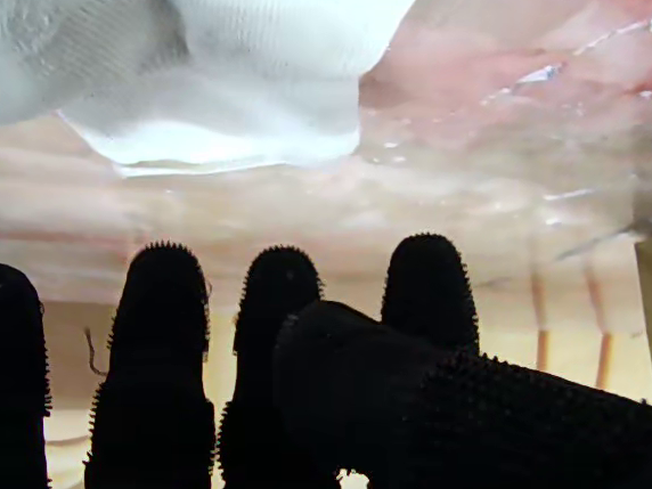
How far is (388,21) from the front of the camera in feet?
0.342

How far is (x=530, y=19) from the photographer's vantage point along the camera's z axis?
0.360 feet

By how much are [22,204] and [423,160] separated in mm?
138

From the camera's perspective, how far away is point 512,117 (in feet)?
0.481

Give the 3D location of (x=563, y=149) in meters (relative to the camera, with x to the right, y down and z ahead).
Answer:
(0.059, -0.023, 0.164)

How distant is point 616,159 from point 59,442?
408mm

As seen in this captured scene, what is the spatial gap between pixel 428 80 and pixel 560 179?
73mm

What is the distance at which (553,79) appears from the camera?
0.425 feet

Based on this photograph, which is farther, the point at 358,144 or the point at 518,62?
the point at 358,144

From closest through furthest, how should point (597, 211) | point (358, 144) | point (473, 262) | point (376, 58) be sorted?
point (376, 58)
point (358, 144)
point (597, 211)
point (473, 262)

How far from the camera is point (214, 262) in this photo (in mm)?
297

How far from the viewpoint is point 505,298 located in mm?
375

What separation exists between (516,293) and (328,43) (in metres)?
0.283

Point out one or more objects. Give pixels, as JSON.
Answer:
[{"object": "sock", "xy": [122, 7]}]

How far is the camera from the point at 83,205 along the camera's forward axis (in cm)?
21.3

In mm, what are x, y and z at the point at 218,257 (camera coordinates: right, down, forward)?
(-50, 6, 286)

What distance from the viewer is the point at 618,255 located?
272 millimetres

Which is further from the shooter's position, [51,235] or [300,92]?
[51,235]
